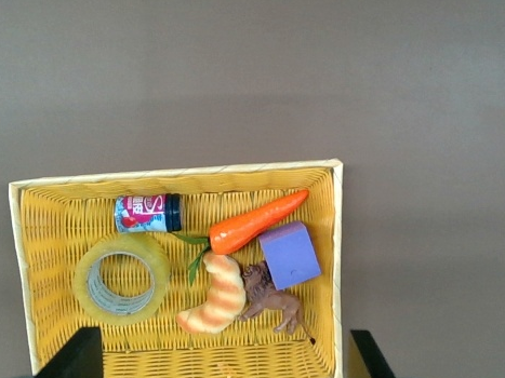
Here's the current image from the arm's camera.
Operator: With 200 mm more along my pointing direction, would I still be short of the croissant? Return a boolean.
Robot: true
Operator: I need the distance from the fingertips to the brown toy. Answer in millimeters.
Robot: around 399 mm
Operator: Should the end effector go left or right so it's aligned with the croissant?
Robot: left
